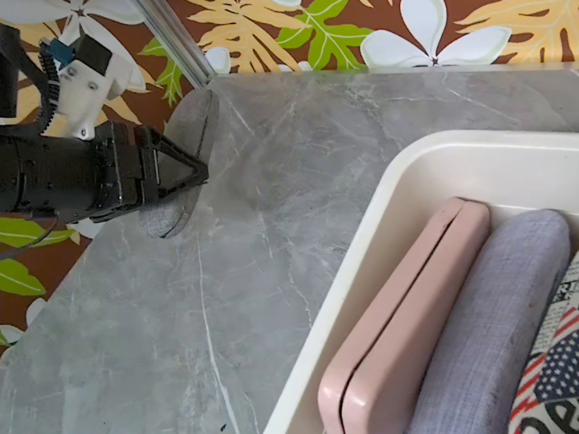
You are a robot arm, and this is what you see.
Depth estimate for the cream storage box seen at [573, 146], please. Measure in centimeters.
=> 23.0 centimeters
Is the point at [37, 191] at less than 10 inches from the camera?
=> no
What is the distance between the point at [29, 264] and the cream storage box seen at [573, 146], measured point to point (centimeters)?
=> 75.6 centimeters
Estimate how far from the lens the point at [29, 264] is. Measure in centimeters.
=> 76.1 centimeters
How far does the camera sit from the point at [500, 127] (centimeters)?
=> 48.4 centimeters
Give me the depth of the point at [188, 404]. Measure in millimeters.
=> 493 millimeters
